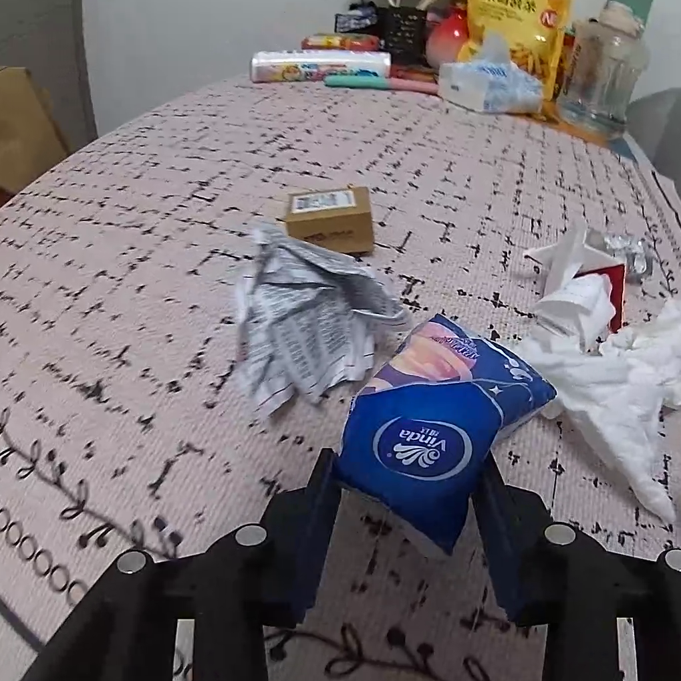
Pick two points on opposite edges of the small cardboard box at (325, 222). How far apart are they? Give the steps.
Actual size ≈ 4.5 cm
Edge pixels: (285, 226), (371, 218)
Size in the image = √((371 − 285)² + (226 − 218)²) = 86 px
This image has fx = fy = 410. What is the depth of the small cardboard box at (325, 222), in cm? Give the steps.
Distance from the camera = focal length × actual size / size in the image = 410 × 4.5 / 86 = 21.5 cm
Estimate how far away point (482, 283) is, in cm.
22.7
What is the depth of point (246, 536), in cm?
7.7
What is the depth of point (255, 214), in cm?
24.7
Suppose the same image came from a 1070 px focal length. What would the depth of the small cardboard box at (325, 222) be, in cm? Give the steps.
Distance from the camera = focal length × actual size / size in the image = 1070 × 4.5 / 86 = 56.0 cm
